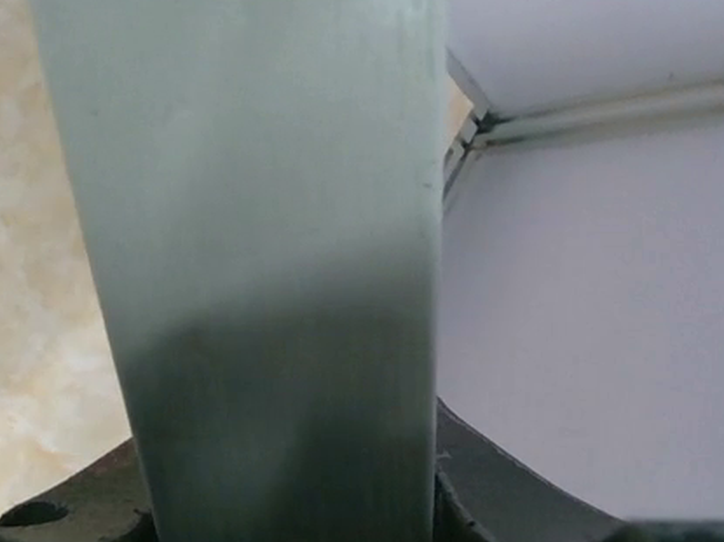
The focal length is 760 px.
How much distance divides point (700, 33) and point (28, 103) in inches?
18.29

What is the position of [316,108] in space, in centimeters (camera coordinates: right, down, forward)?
(-0.3, -1.2, 5.5)

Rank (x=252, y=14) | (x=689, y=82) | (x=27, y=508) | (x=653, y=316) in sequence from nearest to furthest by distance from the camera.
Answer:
(x=252, y=14)
(x=27, y=508)
(x=653, y=316)
(x=689, y=82)

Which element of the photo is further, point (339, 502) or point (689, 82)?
point (689, 82)

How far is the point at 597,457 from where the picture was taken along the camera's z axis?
475 millimetres

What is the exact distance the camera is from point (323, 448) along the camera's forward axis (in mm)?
68

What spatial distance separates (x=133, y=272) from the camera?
0.196ft

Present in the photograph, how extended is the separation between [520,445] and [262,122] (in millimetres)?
492

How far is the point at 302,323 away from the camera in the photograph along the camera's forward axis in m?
0.063

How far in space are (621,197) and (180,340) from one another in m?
0.574

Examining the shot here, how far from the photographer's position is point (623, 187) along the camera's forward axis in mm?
598

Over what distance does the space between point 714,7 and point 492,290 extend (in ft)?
0.857

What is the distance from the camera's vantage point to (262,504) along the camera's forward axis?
0.071 meters

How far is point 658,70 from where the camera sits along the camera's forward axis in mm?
595

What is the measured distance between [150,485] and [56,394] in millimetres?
440

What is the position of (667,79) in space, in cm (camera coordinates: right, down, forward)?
(24.0, -15.1, 59.7)

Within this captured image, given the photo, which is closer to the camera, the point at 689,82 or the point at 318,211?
the point at 318,211

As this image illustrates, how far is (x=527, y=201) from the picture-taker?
2.176 ft

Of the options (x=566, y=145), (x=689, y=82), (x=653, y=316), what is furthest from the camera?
(x=566, y=145)

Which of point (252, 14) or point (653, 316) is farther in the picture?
point (653, 316)

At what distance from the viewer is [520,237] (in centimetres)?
63.9

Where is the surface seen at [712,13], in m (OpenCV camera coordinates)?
(0.244, -0.180, 0.529)
